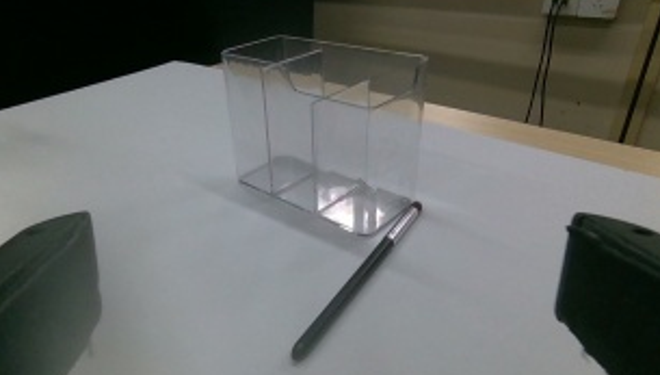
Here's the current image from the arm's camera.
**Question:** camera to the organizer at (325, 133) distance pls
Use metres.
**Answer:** 0.280

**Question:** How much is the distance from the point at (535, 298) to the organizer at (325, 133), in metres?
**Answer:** 0.142

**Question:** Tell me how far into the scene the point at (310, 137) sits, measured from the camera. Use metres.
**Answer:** 0.290

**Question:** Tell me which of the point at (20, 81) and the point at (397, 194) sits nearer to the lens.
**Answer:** point at (397, 194)

